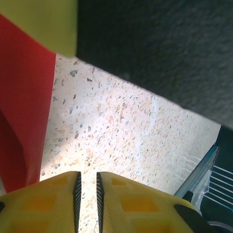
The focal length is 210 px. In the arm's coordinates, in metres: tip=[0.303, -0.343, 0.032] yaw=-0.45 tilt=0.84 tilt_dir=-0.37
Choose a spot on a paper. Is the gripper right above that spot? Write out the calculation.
Paper: at (7, 101)
Going straight down, the gripper lands at: (58, 160)
Gap right in the image ≈ -0.023 m
Gap up in the image ≈ 0.040 m
Image right, in the arm's axes = (cos(yaw), sin(yaw)) = (cos(-0.45), sin(-0.45)) = (0.900, -0.435)
Image up, in the arm's axes = (-sin(yaw), cos(yaw)) = (0.435, 0.900)
Move = gap right * image right + gap up * image up = -0.023 * (0.900, -0.435) + 0.040 * (0.435, 0.900) = (-0.003, 0.046) m
Goal = tip + move = (0.303, -0.343) + (-0.003, 0.046) = (0.300, -0.297) m
Distance to move = sqrt((-0.003)^2 + 0.046^2) = 0.046 m
Lined up (within 0.02 m)? 0.046 >= 0.02, so no
